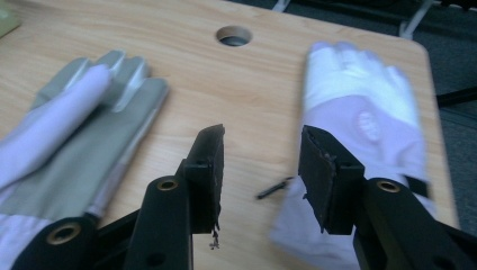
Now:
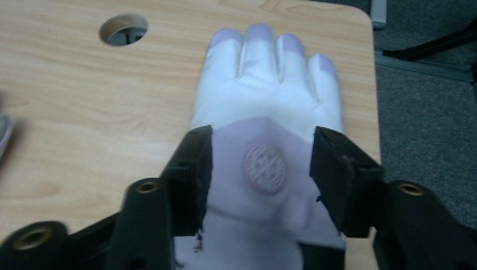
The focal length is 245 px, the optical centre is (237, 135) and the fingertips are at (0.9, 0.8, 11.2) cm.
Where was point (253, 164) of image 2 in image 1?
[361, 122]
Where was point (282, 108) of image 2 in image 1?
[376, 93]
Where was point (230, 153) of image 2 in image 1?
[344, 113]
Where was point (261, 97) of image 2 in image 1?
[361, 83]
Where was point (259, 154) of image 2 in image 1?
[364, 117]
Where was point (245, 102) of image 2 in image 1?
[350, 85]
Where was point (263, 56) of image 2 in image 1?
[357, 60]
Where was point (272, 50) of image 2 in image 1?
[361, 57]
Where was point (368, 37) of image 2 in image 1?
[424, 62]
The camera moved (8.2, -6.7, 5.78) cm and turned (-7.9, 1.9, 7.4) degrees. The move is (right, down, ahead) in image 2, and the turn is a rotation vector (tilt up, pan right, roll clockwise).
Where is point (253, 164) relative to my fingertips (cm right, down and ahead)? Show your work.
Same point in image 1: (361, 122)
Lens distortion: small
With the camera's turn undone = (361, 122) rotated by (7.9, -1.9, -7.4) degrees = (349, 73)
Disparity in x = 349 − 253 = 96 px
Pixels from centre = 349 − 237 = 112 px
Depth = (focal length × move right − pixels from centre × move ahead) / disparity = (245 × 8.2 − 112 × 5.78) / 96 = (2009 − 647.36) / 96 = 1361.64 / 96 = 14.2 cm
Right of the camera = (x − centre x) × depth / focal length = (253 − 237) × 14.2 / 245 = 0.9 cm
Down from the camera = (y − centre y) × depth / focal length = (164 − 135) × 14.2 / 245 = 1.7 cm
From the fingertips = (right, down, depth) − fingertips = (0.9, 1.7, 14.2) − (0.9, 0.8, 11.2) = (0.0, 0.9, 3.0) cm
If I closed now, would that point be between the fingertips? no
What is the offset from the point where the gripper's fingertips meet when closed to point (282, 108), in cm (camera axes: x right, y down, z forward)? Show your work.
Same point in image 1: (376, 93)
Lens distortion: small
With the camera's turn undone = (376, 93) rotated by (7.9, -1.9, -7.4) degrees = (362, 41)
Disparity in x = 362 − 282 = 80 px
Pixels from centre = 362 − 237 = 125 px
Depth = (focal length × move right − pixels from centre × move ahead) / disparity = (245 × 8.2 − 125 × 5.78) / 80 = (2009 − 722.5) / 80 = 1286.5 / 80 = 16.1 cm
Right of the camera = (x − centre x) × depth / focal length = (282 − 237) × 16.1 / 245 = 3.0 cm
Down from the camera = (y − centre y) × depth / focal length = (108 − 135) × 16.1 / 245 = -1.8 cm
From the fingertips = (right, down, depth) − fingertips = (3.0, -1.8, 16.1) − (0.9, 0.8, 11.2) = (2.1, -2.6, 4.9) cm
If I closed now, would that point be between the fingertips? no
